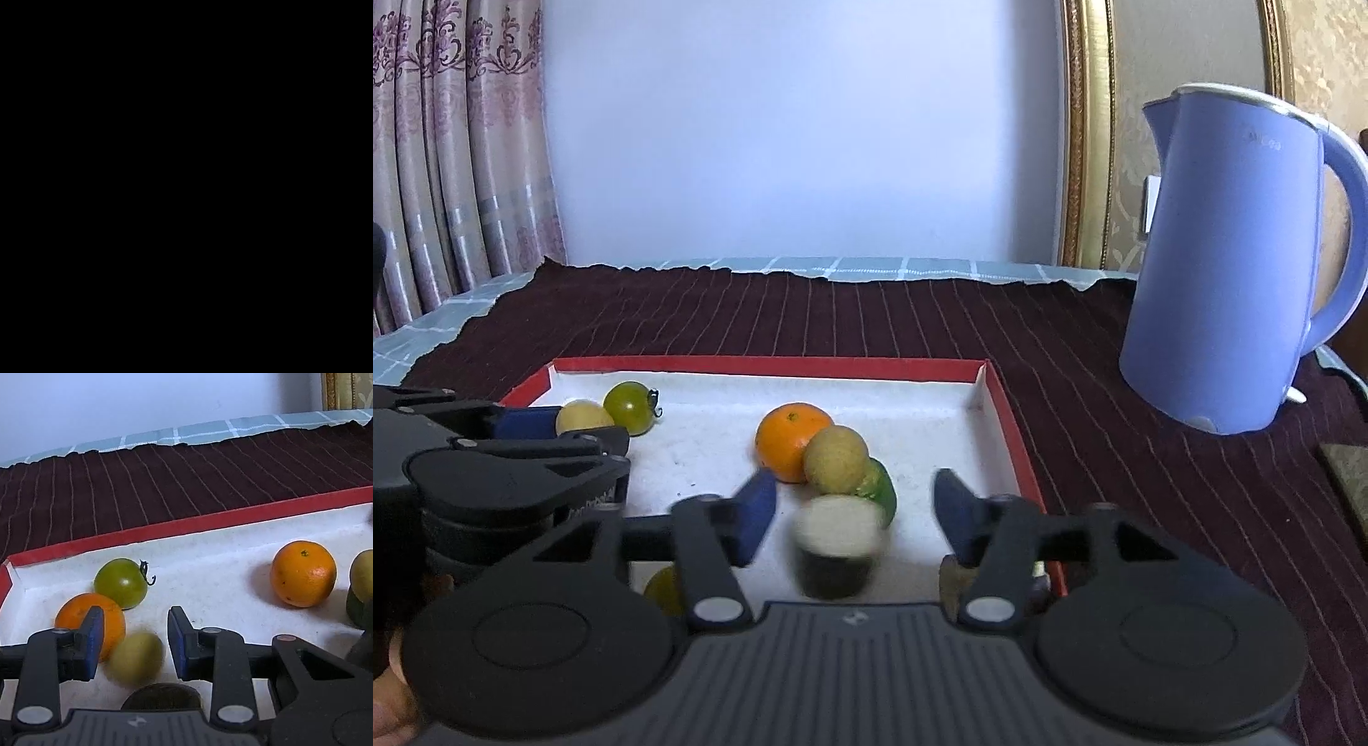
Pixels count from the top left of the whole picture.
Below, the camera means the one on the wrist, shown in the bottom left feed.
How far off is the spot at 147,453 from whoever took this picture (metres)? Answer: 0.458
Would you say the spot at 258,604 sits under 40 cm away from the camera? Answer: Yep
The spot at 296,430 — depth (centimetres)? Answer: 45.2
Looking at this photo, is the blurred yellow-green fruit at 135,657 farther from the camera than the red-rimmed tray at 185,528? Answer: Nope
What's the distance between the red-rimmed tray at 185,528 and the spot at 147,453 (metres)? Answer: 0.248
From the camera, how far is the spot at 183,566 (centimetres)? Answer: 25.7
